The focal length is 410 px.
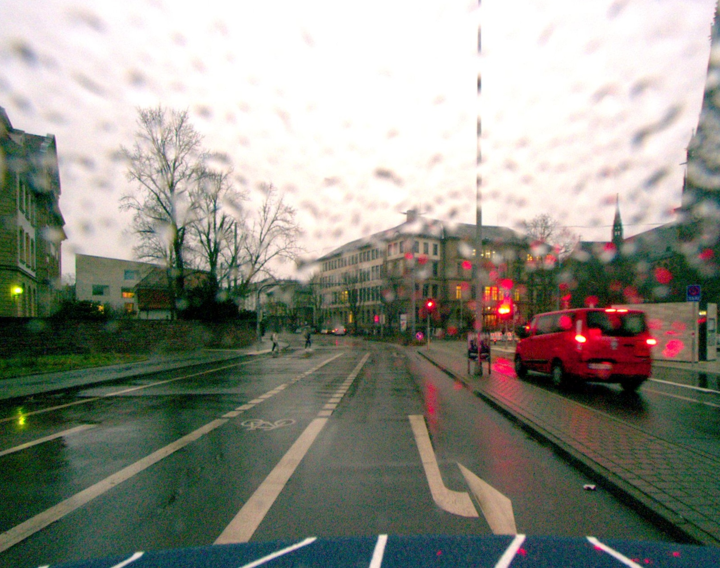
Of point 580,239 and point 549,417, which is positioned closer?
point 549,417

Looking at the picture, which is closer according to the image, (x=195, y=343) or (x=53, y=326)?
(x=53, y=326)

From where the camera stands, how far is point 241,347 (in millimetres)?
36008

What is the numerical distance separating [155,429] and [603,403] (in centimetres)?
891

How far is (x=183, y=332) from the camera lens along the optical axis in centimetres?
3122

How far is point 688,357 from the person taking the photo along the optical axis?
1732cm

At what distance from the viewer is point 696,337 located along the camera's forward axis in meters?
14.5

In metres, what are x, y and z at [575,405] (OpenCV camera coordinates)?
(4.63, 2.58, 8.16)

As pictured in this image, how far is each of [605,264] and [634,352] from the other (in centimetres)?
7063

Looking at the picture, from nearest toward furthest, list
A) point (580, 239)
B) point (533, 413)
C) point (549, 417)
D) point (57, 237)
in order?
point (549, 417) < point (533, 413) < point (57, 237) < point (580, 239)

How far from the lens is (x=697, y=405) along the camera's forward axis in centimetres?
1676

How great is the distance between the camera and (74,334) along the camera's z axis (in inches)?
997

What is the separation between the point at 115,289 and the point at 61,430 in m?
85.0

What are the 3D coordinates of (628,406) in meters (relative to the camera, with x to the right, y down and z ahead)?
(5.69, 2.57, 7.99)

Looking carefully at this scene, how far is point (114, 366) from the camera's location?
1807 cm

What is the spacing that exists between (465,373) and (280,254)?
27.7 metres

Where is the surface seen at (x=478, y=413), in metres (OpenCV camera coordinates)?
(2.33, 2.52, 7.52)

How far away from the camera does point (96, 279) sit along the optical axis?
264 feet

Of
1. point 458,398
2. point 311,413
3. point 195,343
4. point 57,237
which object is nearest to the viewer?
point 311,413

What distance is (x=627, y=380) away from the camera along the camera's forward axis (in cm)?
809

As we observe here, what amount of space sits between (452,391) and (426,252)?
7172 cm

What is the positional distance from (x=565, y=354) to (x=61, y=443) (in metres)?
10.0

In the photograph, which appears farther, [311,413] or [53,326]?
[53,326]
